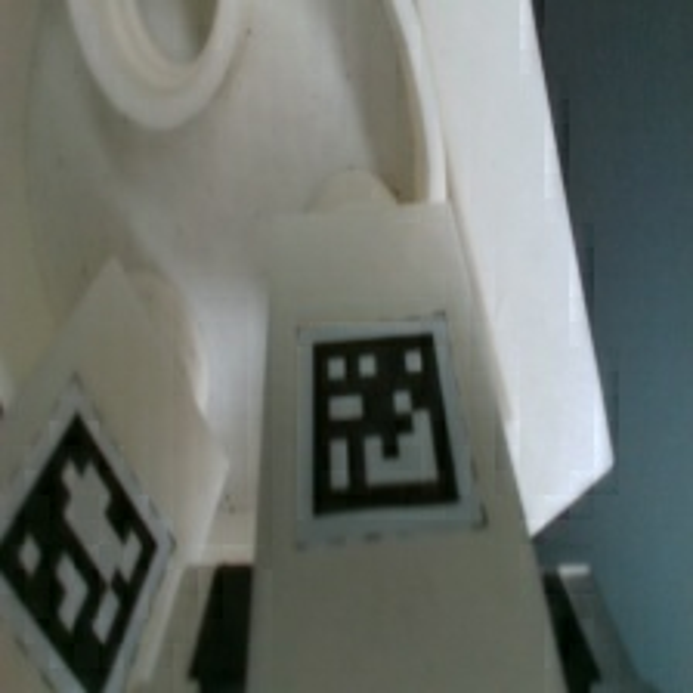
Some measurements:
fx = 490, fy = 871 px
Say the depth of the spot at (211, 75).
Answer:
roughly 11.3 centimeters
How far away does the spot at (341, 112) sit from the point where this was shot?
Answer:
roughly 11.9 centimeters
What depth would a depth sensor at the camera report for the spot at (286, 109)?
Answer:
roughly 11.9 centimeters
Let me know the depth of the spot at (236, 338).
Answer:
roughly 13.1 centimeters
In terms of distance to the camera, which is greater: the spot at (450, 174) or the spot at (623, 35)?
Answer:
the spot at (623, 35)
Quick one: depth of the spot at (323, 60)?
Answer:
roughly 11.6 centimeters
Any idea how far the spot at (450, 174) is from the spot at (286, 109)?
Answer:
roughly 4.1 centimeters
